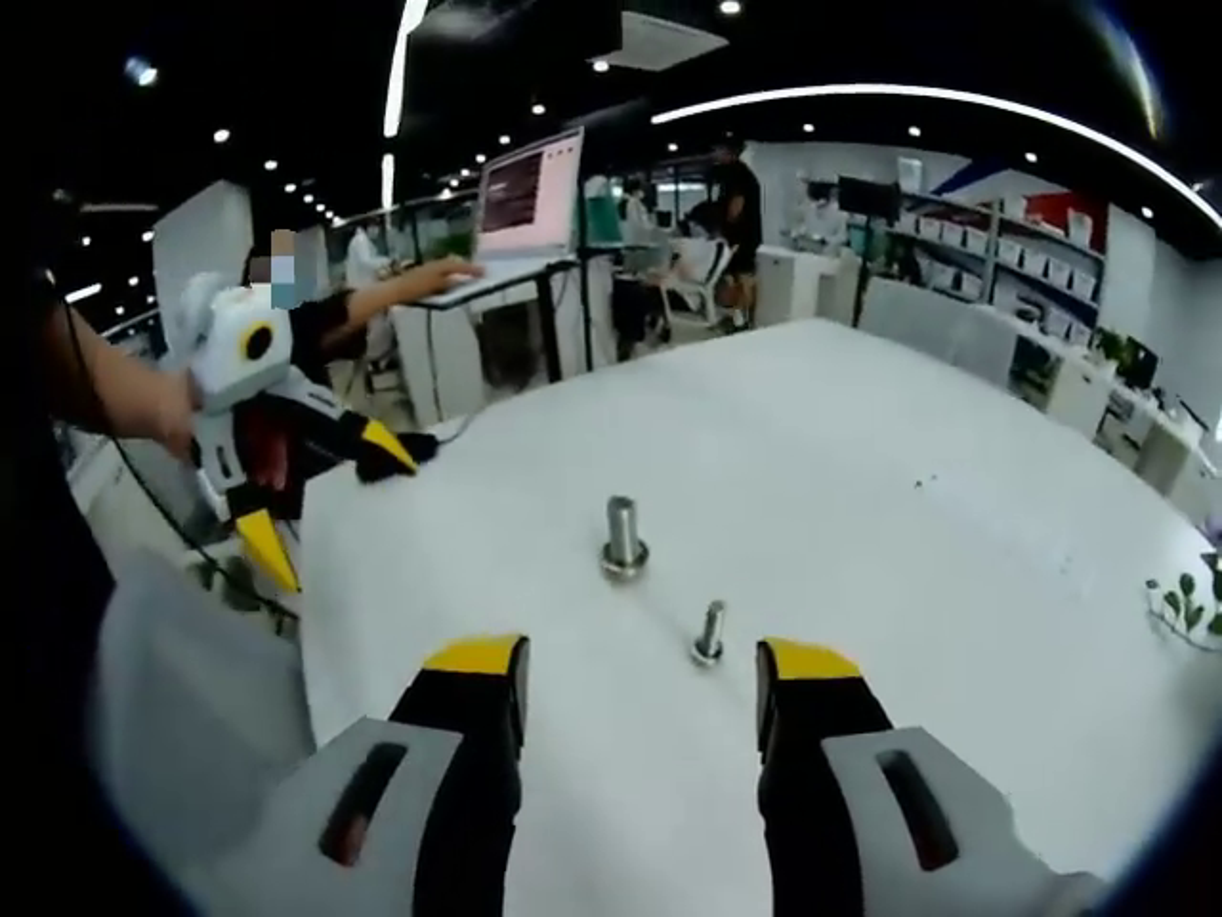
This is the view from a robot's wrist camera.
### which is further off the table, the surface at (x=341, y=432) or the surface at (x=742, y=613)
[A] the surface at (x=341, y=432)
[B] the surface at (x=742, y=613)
A

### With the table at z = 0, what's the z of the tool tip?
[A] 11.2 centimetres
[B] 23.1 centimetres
A

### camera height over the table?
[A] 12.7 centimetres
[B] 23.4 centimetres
B

